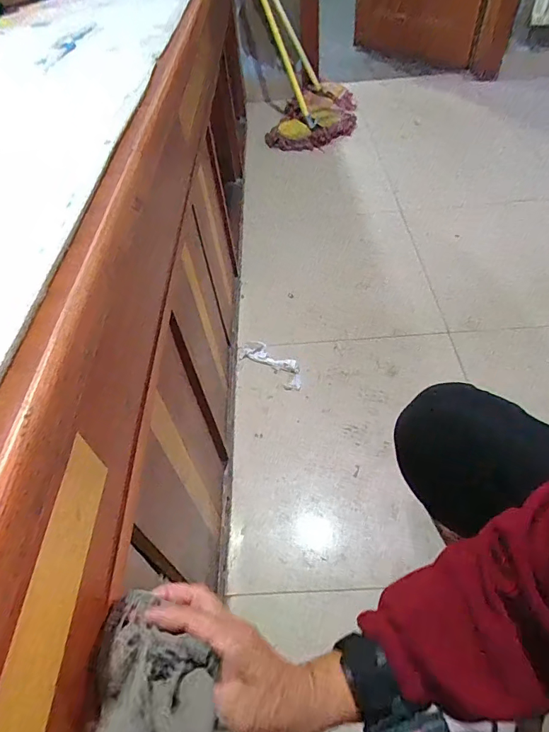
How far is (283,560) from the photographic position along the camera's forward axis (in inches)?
31.43

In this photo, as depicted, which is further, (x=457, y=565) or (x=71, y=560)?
(x=457, y=565)

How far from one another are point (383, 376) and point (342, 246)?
1.808 ft

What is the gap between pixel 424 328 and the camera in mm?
1116

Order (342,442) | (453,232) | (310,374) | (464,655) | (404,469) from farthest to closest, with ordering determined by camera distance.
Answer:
(453,232) → (310,374) → (342,442) → (404,469) → (464,655)

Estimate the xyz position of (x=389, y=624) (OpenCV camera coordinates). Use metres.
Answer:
(0.094, 0.211, 0.352)

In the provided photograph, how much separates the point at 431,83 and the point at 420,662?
231.7 centimetres

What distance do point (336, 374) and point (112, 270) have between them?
2.682 ft

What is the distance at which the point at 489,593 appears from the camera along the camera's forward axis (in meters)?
0.34

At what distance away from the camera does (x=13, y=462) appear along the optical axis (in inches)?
7.55

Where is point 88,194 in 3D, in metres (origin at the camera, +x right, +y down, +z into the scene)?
(-0.141, -0.130, 0.326)

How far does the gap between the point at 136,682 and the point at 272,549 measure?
550mm

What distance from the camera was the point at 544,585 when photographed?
1.065 feet

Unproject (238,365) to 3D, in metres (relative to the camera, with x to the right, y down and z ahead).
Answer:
(-0.093, -0.001, 1.099)

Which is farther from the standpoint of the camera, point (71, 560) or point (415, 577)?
point (415, 577)

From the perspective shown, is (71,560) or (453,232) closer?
(71,560)

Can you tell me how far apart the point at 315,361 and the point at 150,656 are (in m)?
0.84

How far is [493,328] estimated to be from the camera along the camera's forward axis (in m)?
1.11

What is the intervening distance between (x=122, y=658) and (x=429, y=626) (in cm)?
23.2

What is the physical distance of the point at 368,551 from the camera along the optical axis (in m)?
0.79

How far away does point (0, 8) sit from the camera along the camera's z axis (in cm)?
73.5

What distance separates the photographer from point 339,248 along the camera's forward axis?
4.635 ft

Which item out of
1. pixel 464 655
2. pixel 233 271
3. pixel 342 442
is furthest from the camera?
pixel 233 271
